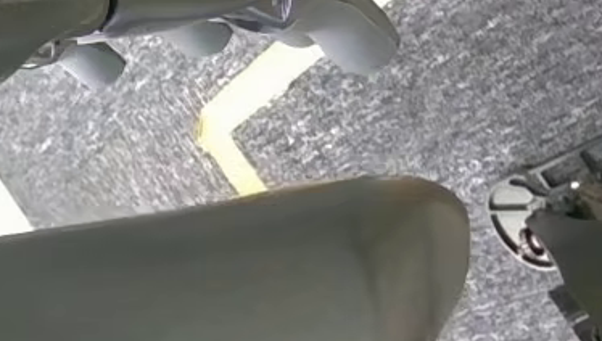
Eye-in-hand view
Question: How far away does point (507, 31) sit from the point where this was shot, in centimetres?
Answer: About 64.0cm.

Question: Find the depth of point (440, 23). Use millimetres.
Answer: About 669mm.

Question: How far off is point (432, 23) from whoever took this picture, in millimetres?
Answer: About 672mm.

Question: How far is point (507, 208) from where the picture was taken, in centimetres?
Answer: About 68.8cm.

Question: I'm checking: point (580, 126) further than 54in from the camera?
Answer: No.

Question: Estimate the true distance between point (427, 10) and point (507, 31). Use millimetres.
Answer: About 74mm.

